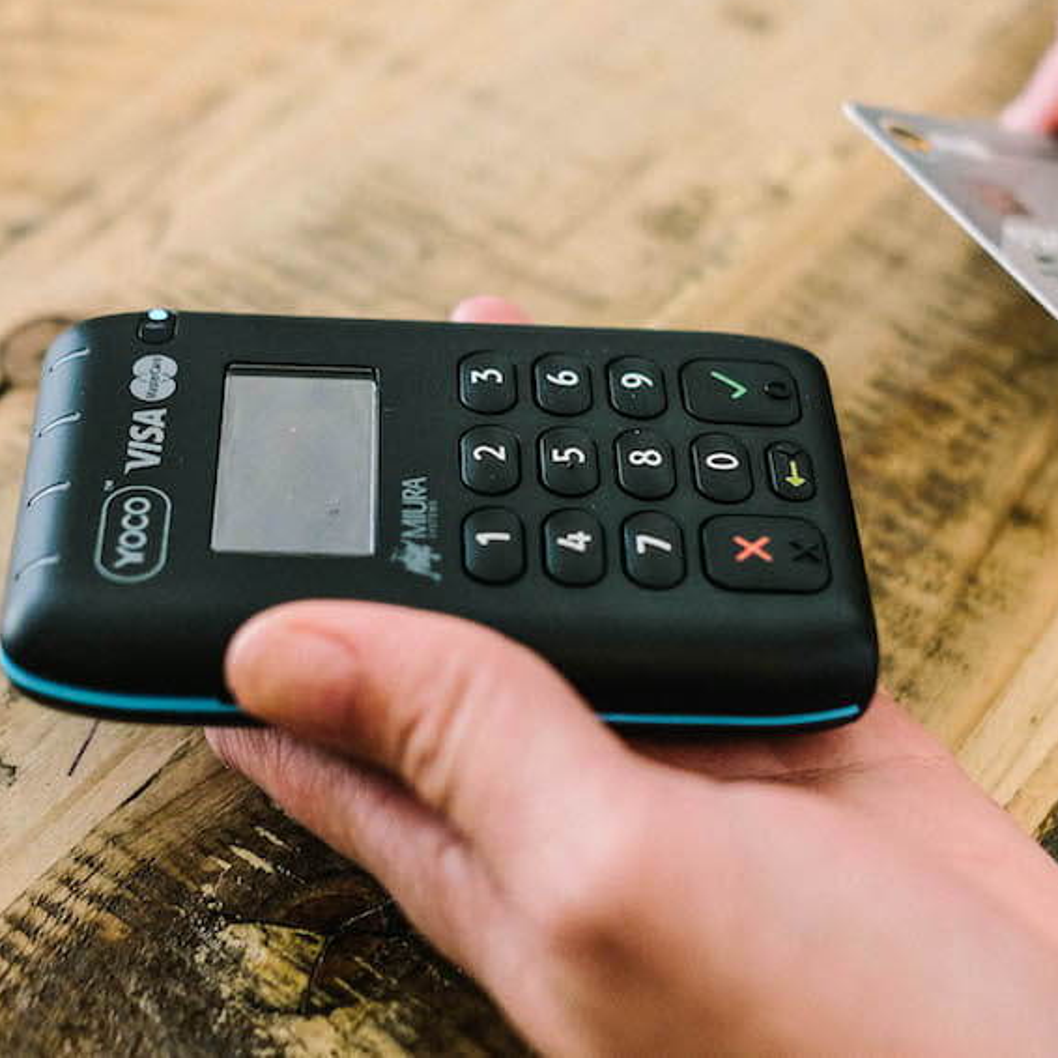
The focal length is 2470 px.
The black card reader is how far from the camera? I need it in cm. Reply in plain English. In this image, the depth of the black card reader is roughly 28.8 centimetres.
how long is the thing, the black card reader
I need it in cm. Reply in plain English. The estimate for the length of the black card reader is 9.8 centimetres.
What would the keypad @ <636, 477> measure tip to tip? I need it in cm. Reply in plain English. The true length of the keypad @ <636, 477>, not its pixel size, is 4.3 centimetres.
